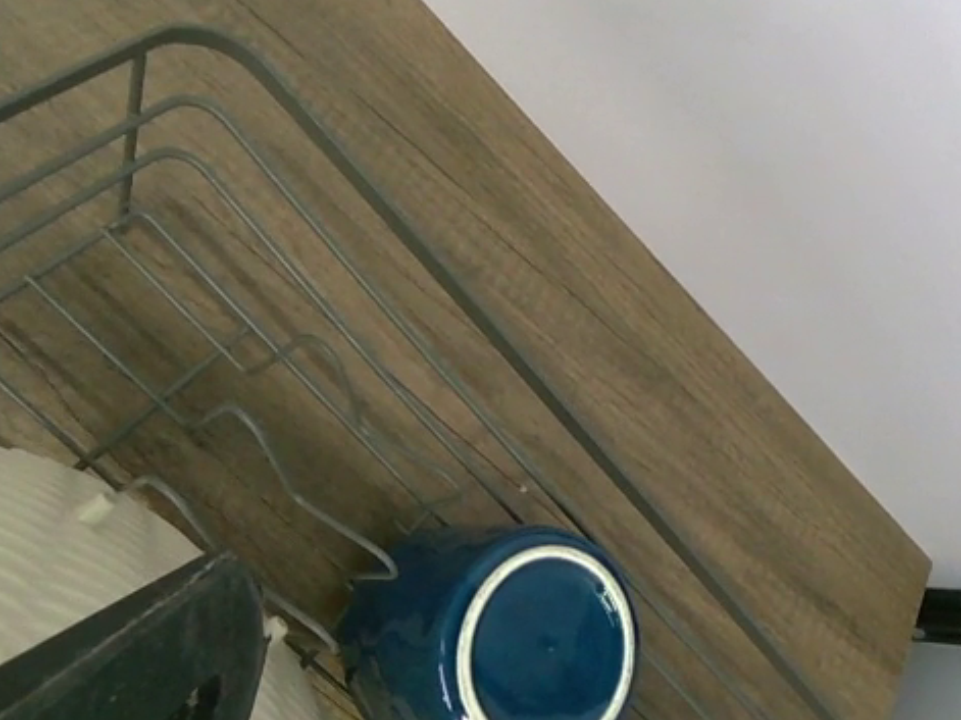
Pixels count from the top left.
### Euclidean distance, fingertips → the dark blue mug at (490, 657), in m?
about 0.182 metres

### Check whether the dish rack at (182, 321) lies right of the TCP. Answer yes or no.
no

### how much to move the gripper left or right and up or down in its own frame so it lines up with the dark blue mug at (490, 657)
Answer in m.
left: 0.039 metres / down: 0.137 metres

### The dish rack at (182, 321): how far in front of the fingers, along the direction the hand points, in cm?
about 21.7 centimetres

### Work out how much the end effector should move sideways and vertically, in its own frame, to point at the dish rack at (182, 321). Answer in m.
left: 0.175 metres / down: 0.067 metres

